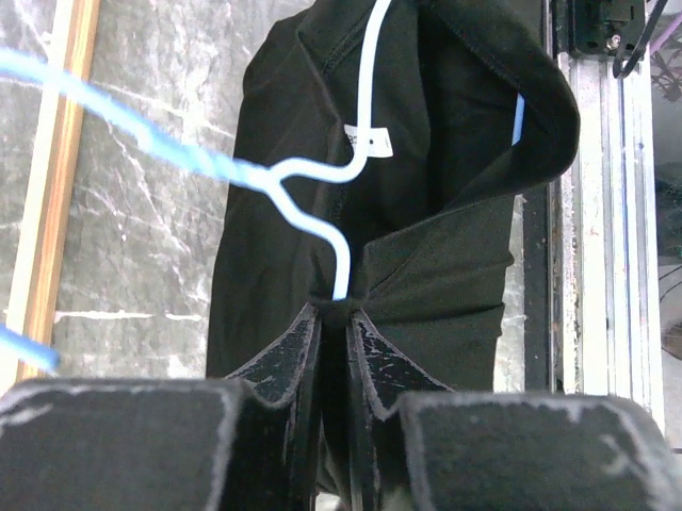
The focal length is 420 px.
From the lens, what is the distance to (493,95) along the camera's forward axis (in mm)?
204

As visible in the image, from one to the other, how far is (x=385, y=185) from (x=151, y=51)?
322 millimetres

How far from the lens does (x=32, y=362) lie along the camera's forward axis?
337mm

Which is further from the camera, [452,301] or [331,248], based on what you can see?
[452,301]

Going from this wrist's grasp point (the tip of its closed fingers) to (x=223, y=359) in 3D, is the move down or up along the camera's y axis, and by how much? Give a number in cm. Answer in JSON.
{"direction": "down", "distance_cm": 6.2}

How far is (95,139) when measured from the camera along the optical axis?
38.1cm

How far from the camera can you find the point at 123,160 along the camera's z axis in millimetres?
379

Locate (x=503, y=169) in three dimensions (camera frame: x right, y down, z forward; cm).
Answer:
(7.0, -3.8, 17.7)

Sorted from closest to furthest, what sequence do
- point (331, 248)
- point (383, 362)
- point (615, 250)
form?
point (383, 362), point (331, 248), point (615, 250)

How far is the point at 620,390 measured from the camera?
0.368 metres

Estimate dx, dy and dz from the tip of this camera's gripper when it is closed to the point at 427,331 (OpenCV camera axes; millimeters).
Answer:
(36, 12, 28)

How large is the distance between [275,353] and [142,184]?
339 mm

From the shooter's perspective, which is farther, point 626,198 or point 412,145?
point 626,198

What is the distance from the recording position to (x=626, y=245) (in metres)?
0.381

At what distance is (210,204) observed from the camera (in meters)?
0.377

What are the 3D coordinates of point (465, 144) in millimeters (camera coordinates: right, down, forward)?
(65, -59, 216)

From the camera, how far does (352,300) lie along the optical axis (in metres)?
0.133

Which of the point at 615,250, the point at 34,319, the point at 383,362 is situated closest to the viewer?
the point at 383,362

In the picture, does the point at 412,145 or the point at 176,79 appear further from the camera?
the point at 176,79

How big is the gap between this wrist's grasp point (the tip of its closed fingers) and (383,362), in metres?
0.060

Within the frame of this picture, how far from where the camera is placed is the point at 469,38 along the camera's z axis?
186 millimetres

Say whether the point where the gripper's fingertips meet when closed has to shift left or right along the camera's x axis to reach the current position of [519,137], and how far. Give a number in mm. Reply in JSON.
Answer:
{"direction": "right", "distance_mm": 80}

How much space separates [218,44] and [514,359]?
0.399 m

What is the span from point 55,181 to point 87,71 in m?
0.109

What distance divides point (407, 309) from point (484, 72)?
0.403ft

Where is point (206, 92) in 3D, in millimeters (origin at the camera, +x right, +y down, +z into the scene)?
(-125, -156, 388)

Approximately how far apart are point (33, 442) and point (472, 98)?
22.1cm
